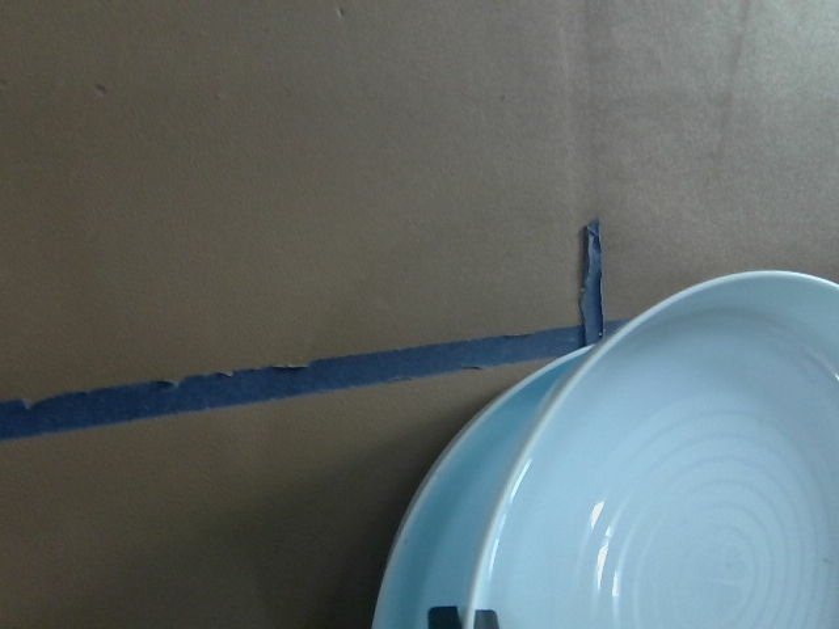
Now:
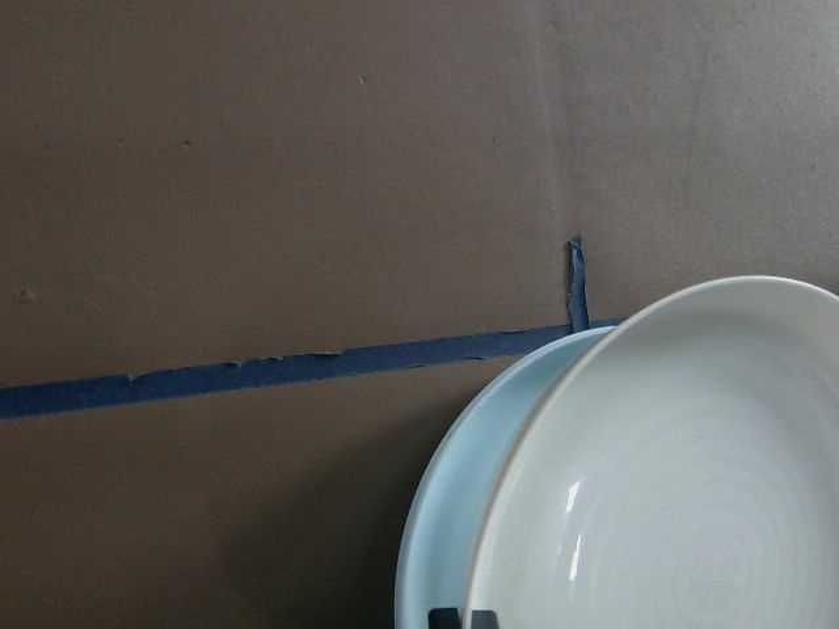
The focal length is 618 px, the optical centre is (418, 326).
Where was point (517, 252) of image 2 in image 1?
[524, 238]
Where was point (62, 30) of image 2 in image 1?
out of view
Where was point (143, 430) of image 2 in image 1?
[48, 471]
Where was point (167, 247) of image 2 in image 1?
[75, 226]
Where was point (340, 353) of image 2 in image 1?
[307, 365]
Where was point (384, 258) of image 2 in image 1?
[364, 245]
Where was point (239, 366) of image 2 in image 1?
[175, 384]
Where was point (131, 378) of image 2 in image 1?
[28, 404]
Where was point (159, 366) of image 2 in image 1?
[67, 386]
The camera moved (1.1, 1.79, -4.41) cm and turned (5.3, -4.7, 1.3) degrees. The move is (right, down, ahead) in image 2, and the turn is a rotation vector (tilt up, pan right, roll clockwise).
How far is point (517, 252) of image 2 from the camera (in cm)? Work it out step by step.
Same point in image 1: (524, 238)
Lens distortion: small
Without the rotation = (524, 238) rotated by (-5.3, 4.7, -1.3) degrees = (574, 292)
Shift in x = 574 - 517 = 57 px
Pixels from centre = 574 - 418 = 156 px
Depth = (focal length * move right - pixels from centre * move ahead) / shift = (618 * 1.1 - 156 * (-4.41)) / 57 = (679.8 - (-687.96)) / 57 = 1367.76 / 57 = 24.0 cm
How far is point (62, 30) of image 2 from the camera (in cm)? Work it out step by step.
Same point in image 1: out of view, so can't triangulate
Depth by eye: about 20.0 cm
